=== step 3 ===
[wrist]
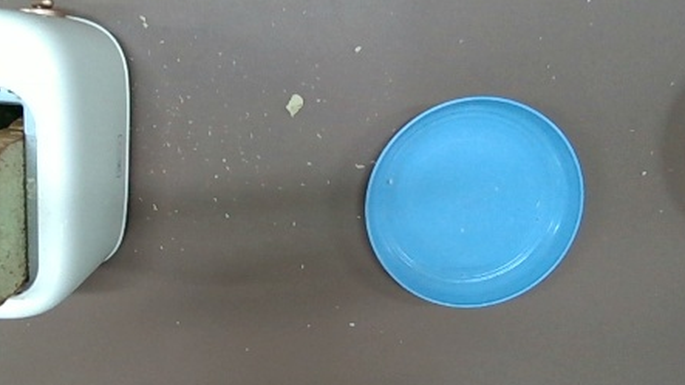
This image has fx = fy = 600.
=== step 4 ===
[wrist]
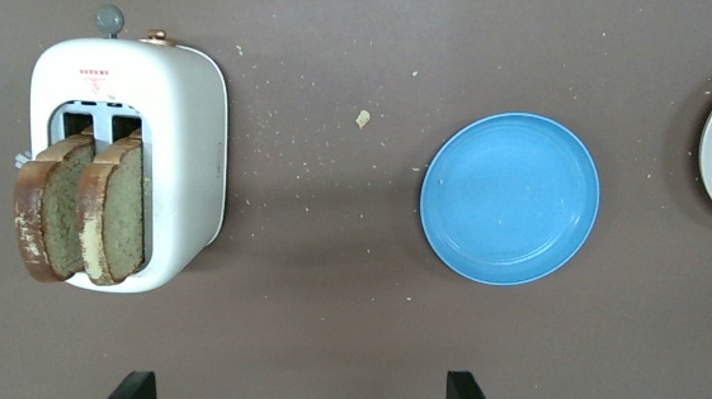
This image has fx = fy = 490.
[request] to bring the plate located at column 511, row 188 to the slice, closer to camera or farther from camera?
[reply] Closer.
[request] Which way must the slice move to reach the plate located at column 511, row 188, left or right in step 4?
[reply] Right.
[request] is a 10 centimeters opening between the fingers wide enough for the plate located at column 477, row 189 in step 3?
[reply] Nope.
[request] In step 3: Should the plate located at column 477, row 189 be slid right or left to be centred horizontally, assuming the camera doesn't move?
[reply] Left.
